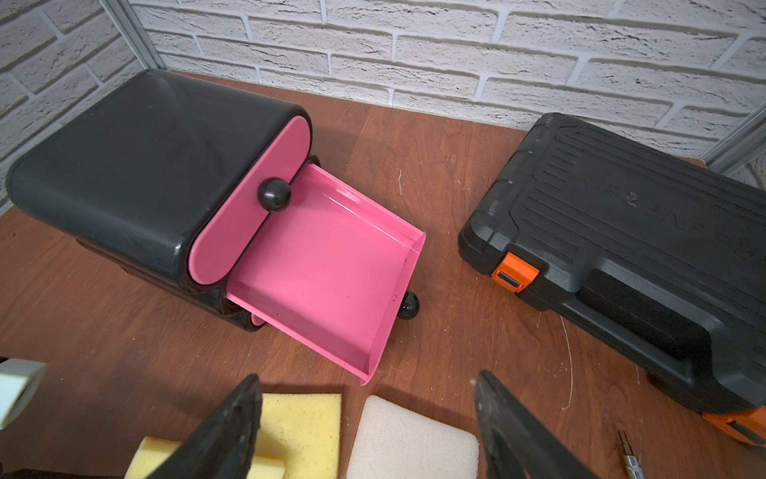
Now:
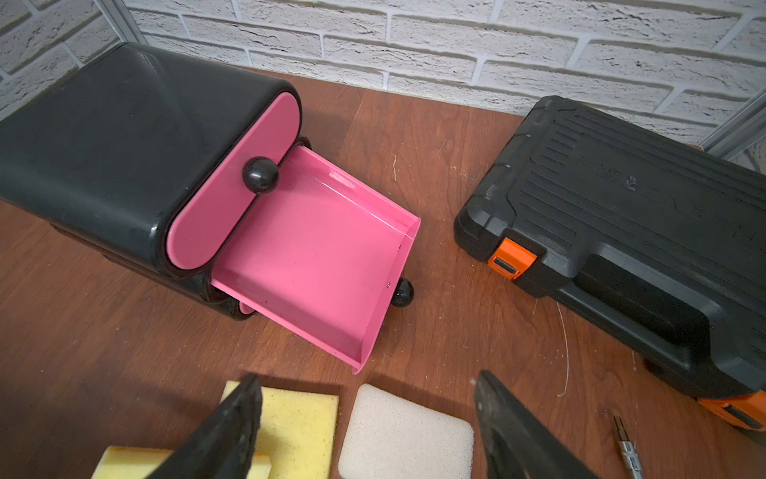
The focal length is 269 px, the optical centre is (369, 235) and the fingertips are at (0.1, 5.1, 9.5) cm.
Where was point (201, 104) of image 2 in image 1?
[219, 128]
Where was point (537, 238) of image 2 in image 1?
[539, 253]
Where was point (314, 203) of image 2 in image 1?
[323, 218]
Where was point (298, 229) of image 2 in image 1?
[307, 243]
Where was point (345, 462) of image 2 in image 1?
[353, 472]
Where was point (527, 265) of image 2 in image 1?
[530, 279]
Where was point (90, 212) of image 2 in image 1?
[118, 232]
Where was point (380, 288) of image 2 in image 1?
[386, 301]
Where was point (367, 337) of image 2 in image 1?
[375, 349]
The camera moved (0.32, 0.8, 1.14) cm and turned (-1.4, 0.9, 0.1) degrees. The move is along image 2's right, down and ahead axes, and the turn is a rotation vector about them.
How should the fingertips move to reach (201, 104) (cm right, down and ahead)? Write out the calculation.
In image 1: (219, 128)
Lens distortion: small, but non-square pixels can throw off triangulation
Depth ≈ 23.1 cm
Right of the camera ≈ -14.4 cm
Down from the camera ≈ -10.5 cm
From the fingertips = (right, down, depth) − fingertips = (-14.4, -10.5, 23.1) − (0.1, 5.1, 9.5) = (-14.5, -15.6, 13.6) cm
Between the fingers? no
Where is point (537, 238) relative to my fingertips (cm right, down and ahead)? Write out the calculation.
In image 1: (539, 253)
Lens distortion: small
Without the rotation = (539, 253) rotated by (1.4, -0.9, -0.1) degrees = (533, 246)
Shift in y = 246 − 238 = 8 px, too small to triangulate
Depth ≈ 28.7 cm
Right of the camera = (x − centre x) × depth ÷ focal length = (537 − 369) × 28.7 ÷ 269 = 17.9 cm
Down from the camera = (y − centre y) × depth ÷ focal length = (238 − 235) × 28.7 ÷ 269 = 0.3 cm
From the fingertips = (right, down, depth) − fingertips = (17.9, 0.3, 28.7) − (0.1, 5.1, 9.5) = (17.8, -4.8, 19.2) cm
Between the fingers? no
